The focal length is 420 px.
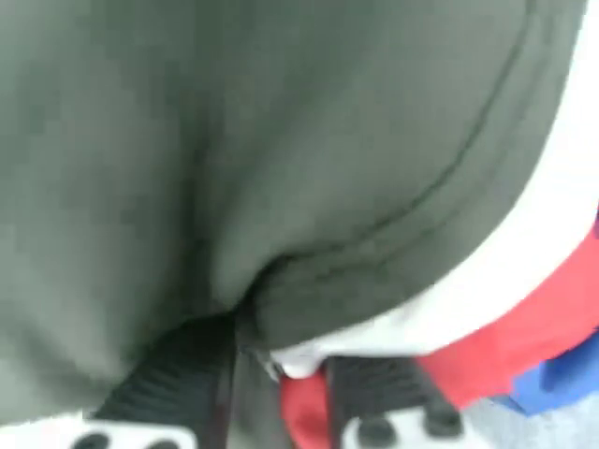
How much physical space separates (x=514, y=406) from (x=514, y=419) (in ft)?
0.043

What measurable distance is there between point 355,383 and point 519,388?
11.4cm

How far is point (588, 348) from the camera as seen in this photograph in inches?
6.35

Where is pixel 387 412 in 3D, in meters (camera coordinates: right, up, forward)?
(0.018, -0.036, 0.080)

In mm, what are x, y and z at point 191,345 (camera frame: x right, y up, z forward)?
(-24, -30, 102)

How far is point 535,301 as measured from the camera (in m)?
0.146

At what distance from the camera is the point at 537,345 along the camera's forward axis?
6.01 inches

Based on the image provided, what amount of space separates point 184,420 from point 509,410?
15.8 cm

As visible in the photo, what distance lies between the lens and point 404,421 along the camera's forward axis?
0.075m

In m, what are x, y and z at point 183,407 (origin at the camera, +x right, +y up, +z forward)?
(-0.021, -0.036, 0.083)

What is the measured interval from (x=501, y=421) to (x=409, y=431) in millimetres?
141

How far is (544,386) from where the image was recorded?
0.554ft

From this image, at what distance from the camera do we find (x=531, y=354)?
0.154 m

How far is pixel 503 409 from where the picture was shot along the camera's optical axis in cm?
18.1

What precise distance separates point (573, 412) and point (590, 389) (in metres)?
0.022

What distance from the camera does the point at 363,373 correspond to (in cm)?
9.3

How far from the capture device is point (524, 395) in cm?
17.0
